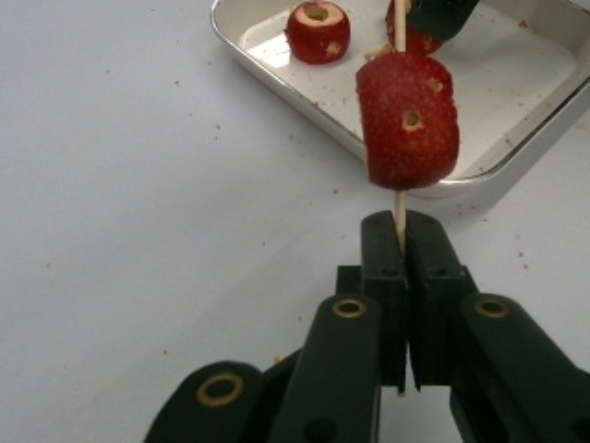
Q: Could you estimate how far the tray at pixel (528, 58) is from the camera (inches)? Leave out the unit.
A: 7.9
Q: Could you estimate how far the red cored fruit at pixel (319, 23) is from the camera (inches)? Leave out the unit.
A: 6.8
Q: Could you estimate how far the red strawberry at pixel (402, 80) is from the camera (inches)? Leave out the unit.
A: 3.1
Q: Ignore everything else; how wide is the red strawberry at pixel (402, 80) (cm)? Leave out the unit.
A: 2.0
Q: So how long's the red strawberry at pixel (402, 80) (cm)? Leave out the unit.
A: 2.7
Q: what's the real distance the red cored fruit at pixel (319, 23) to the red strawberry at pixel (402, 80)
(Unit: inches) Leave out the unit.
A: 4.5
